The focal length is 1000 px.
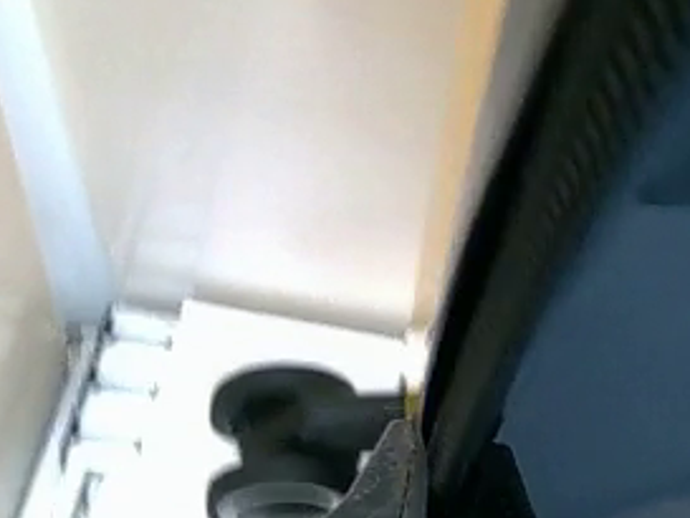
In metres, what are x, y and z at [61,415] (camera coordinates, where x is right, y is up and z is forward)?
(-0.129, -0.073, 0.476)

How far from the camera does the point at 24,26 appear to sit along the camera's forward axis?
377mm

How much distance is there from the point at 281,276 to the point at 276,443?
0.095 m

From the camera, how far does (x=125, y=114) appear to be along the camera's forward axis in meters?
0.417

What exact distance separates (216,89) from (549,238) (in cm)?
33.2

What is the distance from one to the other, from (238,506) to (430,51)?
0.207 m

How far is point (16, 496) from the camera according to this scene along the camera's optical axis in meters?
0.448

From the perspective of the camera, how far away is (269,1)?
14.20 inches

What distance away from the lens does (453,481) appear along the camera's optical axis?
0.116 metres

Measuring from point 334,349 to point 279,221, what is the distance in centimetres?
8.0

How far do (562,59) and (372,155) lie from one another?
348 mm

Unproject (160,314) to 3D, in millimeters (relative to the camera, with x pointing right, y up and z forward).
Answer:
(-90, -29, 513)

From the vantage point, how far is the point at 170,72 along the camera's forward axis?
1.300 ft

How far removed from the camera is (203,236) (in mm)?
474

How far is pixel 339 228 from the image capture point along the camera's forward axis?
0.455m

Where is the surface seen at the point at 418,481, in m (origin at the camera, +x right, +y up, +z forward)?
(0.009, -0.027, 0.120)

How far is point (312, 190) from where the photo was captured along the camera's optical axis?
43.8 centimetres

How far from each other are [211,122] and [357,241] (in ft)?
0.285
